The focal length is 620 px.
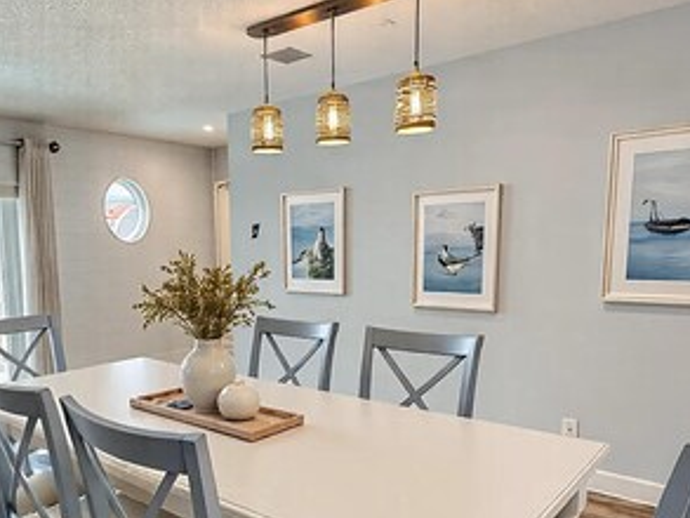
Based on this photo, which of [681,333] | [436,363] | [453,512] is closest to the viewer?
[453,512]

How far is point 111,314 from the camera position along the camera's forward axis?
18.8 feet

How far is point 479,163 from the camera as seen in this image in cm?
401

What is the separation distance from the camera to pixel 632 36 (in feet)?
11.6

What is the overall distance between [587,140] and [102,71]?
2795 millimetres

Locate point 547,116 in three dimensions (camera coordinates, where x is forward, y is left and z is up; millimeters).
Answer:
(3788, -1035, 736)

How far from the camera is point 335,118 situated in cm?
269

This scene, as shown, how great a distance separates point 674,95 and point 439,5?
47.3 inches

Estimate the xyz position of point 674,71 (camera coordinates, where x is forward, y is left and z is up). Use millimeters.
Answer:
(3443, -1486, 843)

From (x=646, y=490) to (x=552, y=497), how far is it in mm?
2248

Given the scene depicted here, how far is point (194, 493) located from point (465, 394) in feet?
4.88

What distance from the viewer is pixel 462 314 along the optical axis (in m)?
4.08

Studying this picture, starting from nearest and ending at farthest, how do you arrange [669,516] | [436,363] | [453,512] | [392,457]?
1. [669,516]
2. [453,512]
3. [392,457]
4. [436,363]

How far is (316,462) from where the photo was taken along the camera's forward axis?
1.75 metres

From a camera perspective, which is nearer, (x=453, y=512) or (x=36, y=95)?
(x=453, y=512)

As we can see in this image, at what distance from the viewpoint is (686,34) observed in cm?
341

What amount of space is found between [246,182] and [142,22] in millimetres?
2171

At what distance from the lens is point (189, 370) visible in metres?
2.13

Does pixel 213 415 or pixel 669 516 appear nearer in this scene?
pixel 669 516

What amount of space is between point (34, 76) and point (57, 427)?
3.12 meters

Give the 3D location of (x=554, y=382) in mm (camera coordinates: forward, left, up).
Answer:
(3743, -1126, -720)

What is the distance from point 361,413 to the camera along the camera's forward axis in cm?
228
